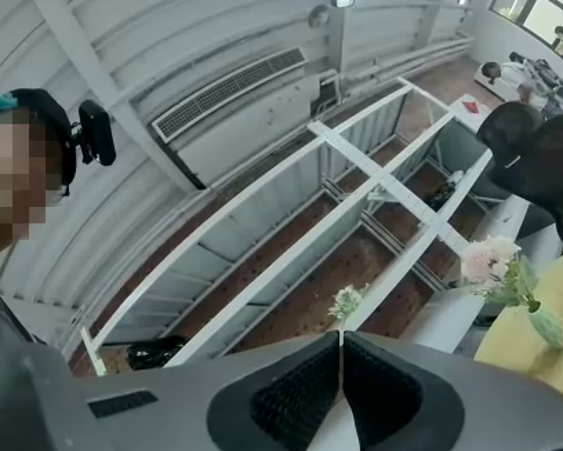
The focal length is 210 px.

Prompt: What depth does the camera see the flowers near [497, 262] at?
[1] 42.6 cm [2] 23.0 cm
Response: 2

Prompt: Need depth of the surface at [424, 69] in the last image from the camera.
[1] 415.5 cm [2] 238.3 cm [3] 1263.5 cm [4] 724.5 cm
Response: 2

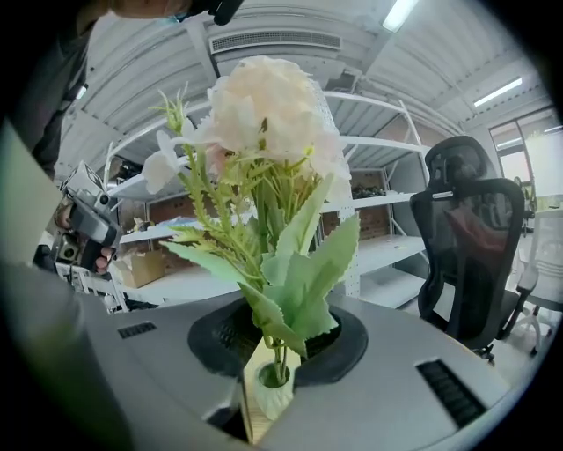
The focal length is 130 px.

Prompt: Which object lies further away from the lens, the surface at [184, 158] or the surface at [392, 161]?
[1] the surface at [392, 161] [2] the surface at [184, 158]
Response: 1

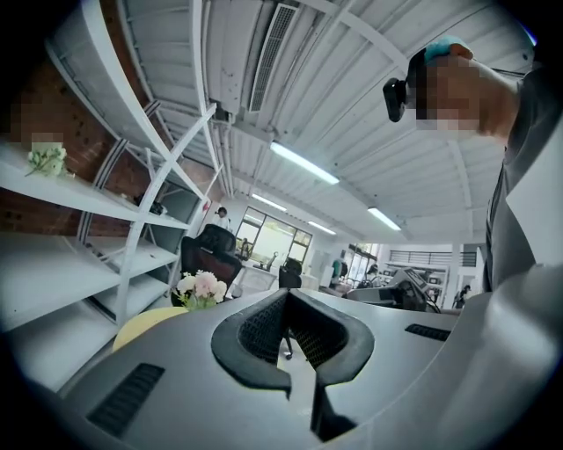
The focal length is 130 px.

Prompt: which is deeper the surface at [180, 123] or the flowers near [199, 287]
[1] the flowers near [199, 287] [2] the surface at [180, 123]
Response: 2

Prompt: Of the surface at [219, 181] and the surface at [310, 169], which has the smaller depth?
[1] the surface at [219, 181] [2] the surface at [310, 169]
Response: 2

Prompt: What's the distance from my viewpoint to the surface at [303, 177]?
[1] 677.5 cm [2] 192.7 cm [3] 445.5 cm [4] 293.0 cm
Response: 4

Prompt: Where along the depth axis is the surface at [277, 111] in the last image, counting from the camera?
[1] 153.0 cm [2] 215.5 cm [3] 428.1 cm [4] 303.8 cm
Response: 1

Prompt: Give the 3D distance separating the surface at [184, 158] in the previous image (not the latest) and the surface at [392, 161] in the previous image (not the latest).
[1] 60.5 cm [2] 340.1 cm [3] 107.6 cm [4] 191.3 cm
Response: 4

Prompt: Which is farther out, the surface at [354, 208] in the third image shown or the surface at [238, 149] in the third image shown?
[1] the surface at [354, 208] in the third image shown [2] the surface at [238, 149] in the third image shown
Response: 1

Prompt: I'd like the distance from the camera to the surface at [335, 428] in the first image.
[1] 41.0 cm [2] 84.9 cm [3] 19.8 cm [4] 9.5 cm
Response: 2

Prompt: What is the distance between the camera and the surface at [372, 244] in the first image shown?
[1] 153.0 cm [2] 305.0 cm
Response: 1

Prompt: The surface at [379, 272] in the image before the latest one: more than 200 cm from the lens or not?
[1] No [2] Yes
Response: 1

